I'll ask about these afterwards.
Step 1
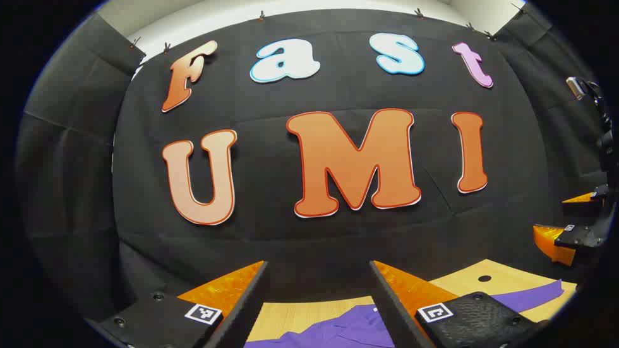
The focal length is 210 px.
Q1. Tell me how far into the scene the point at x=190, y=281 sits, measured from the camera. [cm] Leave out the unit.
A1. 60.0

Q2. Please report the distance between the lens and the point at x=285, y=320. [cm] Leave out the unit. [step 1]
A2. 50.7

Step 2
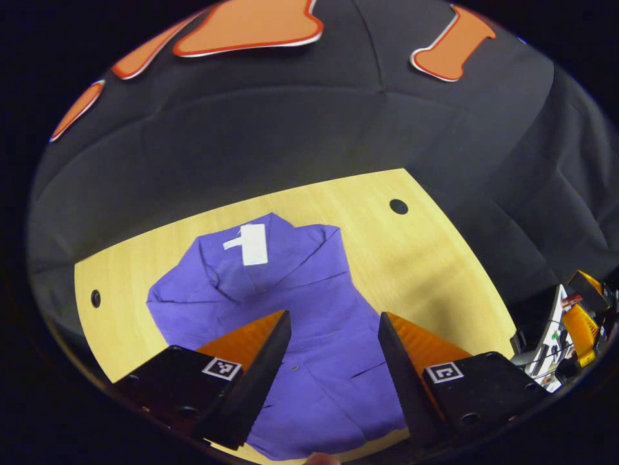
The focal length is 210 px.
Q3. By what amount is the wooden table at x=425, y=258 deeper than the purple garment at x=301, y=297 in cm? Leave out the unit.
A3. 7.9

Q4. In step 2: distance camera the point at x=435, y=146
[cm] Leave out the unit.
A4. 51.8

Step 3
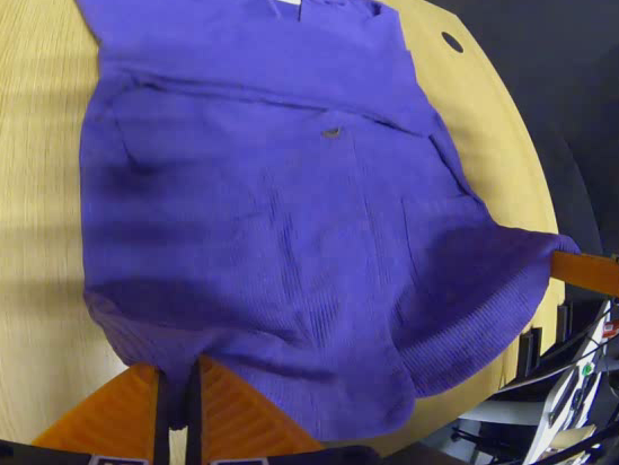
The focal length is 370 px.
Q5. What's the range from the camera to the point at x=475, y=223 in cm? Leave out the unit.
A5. 40.8

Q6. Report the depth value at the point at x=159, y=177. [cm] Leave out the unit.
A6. 25.5

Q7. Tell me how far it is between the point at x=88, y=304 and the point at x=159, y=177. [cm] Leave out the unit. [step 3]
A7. 12.1

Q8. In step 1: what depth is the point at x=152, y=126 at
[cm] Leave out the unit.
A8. 62.2

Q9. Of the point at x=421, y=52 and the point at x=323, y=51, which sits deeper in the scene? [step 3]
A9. point at x=421, y=52

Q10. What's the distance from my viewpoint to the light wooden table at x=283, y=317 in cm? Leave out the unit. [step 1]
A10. 52.5

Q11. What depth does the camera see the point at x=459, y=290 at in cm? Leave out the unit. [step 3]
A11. 35.2

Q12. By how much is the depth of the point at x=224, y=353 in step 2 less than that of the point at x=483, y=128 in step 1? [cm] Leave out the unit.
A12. 48.5

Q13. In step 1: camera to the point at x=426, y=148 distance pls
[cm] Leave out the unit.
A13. 56.2

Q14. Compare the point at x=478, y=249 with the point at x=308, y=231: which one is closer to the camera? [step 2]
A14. point at x=308, y=231

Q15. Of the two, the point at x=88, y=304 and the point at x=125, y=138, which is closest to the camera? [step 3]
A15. point at x=88, y=304

